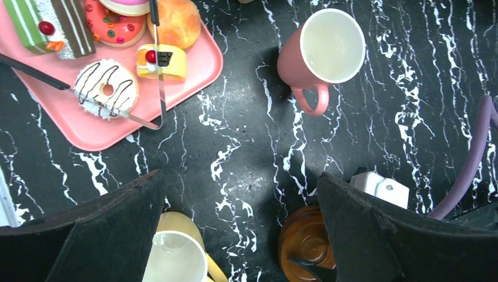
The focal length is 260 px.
<question>An instruction says 'move ___ from the yellow cup at (176,255) to reach the pink cup at (323,50)' in the camera's view. Which word would make it wrong, left or right?</question>
<answer>Left</answer>
<question>Would the yellow cup at (176,255) have a bigger row number than the pink cup at (323,50) in an image array where row 0 is the top?</question>
<answer>Yes</answer>
<question>Exchanging the pink cup at (323,50) with the yellow cup at (176,255), does the pink cup at (323,50) travel toward the image's right or left side?</question>
<answer>Left</answer>
